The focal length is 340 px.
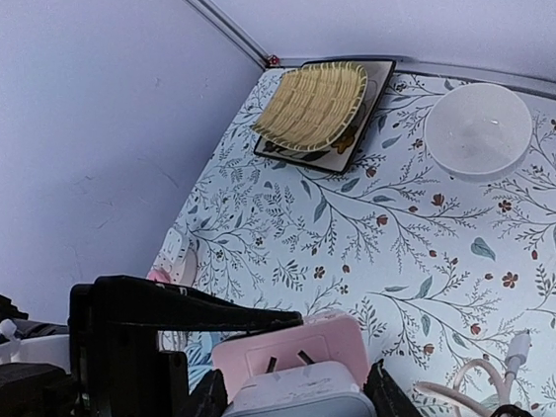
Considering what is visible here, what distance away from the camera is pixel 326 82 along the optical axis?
529 millimetres

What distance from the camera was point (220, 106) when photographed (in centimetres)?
76.0

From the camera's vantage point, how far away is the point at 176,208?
0.778 metres

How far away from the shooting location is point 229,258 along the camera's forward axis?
0.552m

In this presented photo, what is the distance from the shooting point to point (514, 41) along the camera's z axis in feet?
1.017

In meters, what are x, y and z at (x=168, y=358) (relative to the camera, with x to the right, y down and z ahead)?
(-0.058, 0.078, 0.160)

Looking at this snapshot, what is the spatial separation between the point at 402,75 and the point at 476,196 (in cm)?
23.6

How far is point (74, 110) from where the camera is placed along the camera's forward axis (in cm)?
56.3

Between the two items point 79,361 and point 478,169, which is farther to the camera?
point 478,169

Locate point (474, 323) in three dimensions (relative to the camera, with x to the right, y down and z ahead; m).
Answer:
(0.196, 0.115, 0.283)

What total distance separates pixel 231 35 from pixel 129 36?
23.2 centimetres

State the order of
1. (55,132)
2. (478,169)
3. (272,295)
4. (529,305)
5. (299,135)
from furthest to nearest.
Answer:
(55,132) → (299,135) → (272,295) → (478,169) → (529,305)

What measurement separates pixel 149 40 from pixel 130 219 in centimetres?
39.3

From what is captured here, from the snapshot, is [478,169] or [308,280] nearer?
[478,169]

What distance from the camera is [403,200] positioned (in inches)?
15.47

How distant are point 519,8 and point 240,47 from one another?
61.0 centimetres

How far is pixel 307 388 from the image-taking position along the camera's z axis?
0.082 m

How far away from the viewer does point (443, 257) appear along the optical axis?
0.333 m

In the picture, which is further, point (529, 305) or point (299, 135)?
point (299, 135)

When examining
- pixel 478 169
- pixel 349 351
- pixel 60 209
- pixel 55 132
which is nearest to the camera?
pixel 349 351

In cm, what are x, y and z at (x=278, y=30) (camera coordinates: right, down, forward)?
(-0.3, -36.3, 62.1)

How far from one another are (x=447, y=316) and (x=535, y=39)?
0.340 m

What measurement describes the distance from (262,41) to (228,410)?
0.760 m
